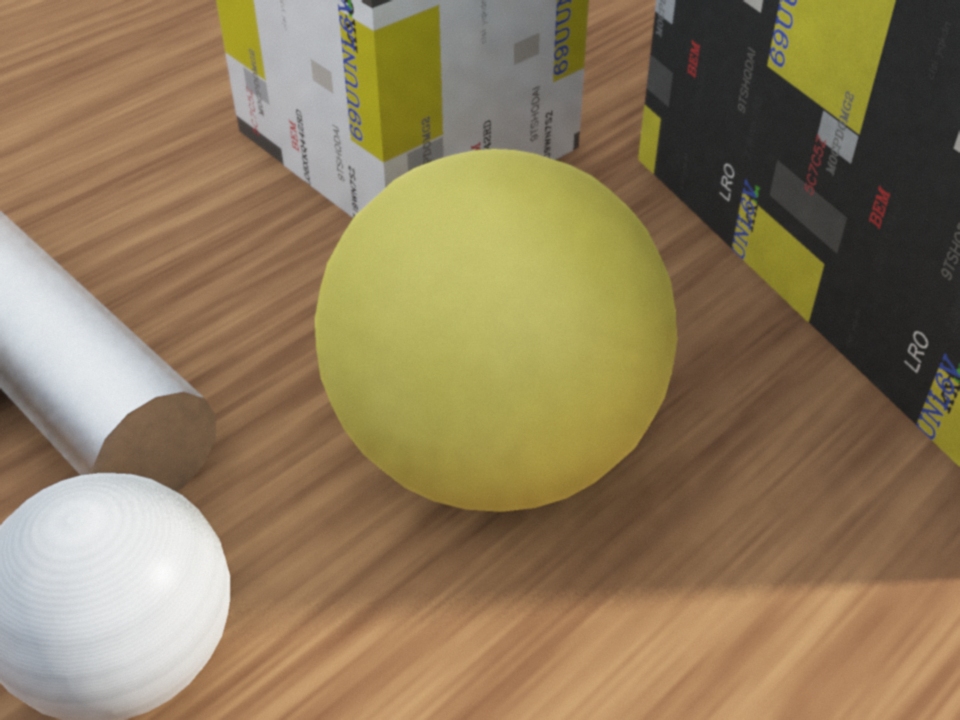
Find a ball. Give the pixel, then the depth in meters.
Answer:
(496, 330), 0.176 meters

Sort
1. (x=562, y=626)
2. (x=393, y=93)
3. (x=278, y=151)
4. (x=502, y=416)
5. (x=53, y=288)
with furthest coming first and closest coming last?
(x=278, y=151), (x=393, y=93), (x=53, y=288), (x=562, y=626), (x=502, y=416)

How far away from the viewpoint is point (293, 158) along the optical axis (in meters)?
0.30

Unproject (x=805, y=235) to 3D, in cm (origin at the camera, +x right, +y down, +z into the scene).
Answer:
(7.3, -2.8, 25.1)

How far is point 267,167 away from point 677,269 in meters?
0.12

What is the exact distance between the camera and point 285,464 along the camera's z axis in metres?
0.23

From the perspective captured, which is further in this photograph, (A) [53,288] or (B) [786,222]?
(B) [786,222]

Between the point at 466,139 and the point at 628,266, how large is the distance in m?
0.10

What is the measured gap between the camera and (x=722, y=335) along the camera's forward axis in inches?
10.15

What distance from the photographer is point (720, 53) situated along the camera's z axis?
258 mm

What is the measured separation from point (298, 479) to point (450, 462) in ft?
0.17

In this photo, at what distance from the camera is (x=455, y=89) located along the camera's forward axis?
26.7 cm

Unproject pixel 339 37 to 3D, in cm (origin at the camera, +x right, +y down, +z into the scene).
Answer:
(-3.2, -7.3, 25.3)

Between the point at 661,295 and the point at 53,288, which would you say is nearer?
the point at 661,295

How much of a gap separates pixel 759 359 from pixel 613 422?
0.253ft

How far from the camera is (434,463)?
0.616 feet

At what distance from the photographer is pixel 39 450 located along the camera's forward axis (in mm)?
233

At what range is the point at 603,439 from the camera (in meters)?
0.19
